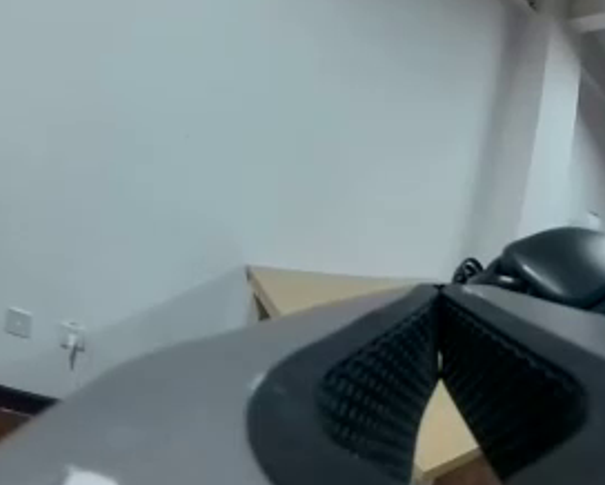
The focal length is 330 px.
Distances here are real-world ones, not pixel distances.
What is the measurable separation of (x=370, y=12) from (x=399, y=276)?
1.149m

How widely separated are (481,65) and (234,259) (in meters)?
1.450

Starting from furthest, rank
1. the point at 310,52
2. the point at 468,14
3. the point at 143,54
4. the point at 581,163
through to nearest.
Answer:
the point at 581,163, the point at 468,14, the point at 310,52, the point at 143,54

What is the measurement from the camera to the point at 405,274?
59.83 inches

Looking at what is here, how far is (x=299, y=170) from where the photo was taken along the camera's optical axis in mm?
1204

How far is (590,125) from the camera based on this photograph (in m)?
1.933

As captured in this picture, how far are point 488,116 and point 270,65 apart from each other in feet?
3.785

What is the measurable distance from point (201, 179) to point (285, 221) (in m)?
0.320

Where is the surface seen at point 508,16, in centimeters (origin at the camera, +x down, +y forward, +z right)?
(-122.9, 132.3, 109.4)

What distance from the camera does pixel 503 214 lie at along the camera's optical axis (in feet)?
4.989

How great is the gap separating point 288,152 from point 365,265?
0.573m

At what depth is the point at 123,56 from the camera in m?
0.908

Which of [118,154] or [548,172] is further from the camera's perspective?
[548,172]

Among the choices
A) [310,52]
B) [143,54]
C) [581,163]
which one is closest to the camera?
[143,54]

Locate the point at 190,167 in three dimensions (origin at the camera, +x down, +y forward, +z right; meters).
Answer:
(-0.216, 1.083, -0.358)

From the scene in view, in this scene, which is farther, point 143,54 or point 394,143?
point 394,143

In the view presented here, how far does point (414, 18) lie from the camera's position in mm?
1158

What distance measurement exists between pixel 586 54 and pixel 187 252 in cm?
282.1

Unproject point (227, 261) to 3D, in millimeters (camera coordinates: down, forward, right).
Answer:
(66, 1212, -248)

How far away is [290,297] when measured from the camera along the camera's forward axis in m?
1.008

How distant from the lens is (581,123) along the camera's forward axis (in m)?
1.879

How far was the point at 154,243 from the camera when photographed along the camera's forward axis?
1116 millimetres

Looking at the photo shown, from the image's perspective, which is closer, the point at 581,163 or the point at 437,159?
the point at 437,159
